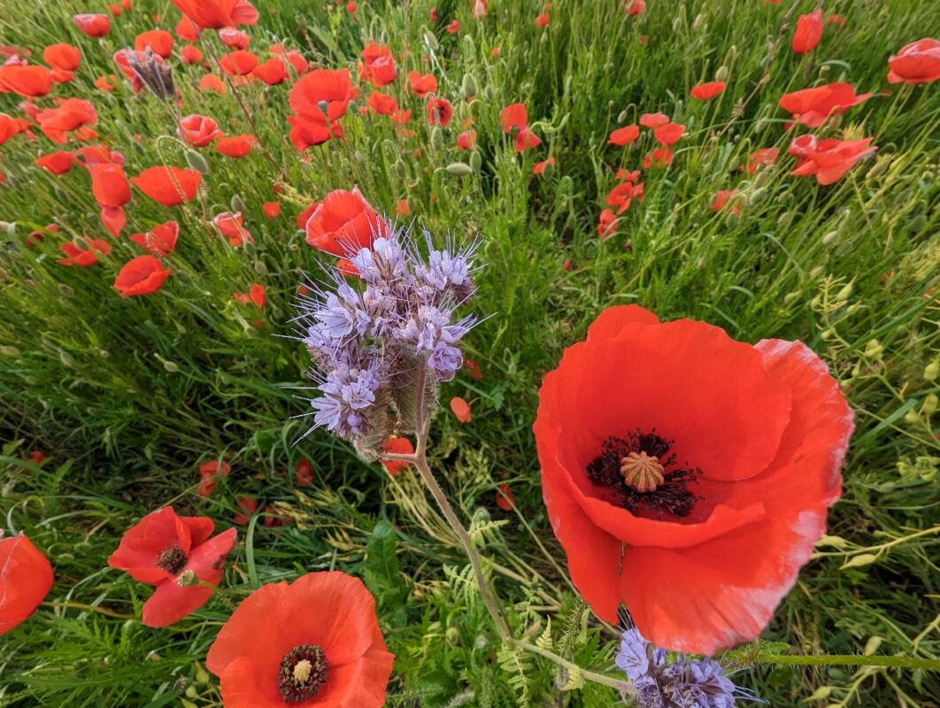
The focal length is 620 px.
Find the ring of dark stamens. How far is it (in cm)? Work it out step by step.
Pixel: (663, 492)
Edge pixels: (600, 454), (696, 500)
Apparent size = sqrt((696 - 600)**2 + (500 - 454)**2) = 106 px
Actual size ~ 2.6 cm
Depth = focal length * actual size / apparent size = 620 * 2.6 / 106 = 15.2 cm
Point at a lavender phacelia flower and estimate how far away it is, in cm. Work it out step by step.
Pixel: (384, 336)
Edge pixels: (342, 436), (429, 235)
Apparent size = sqrt((429 - 342)**2 + (436 - 235)**2) = 219 px
Actual size ~ 4.4 cm
Depth = focal length * actual size / apparent size = 620 * 4.4 / 219 = 12.5 cm
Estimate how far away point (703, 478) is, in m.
0.148
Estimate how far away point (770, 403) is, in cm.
12.8
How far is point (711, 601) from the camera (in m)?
0.112
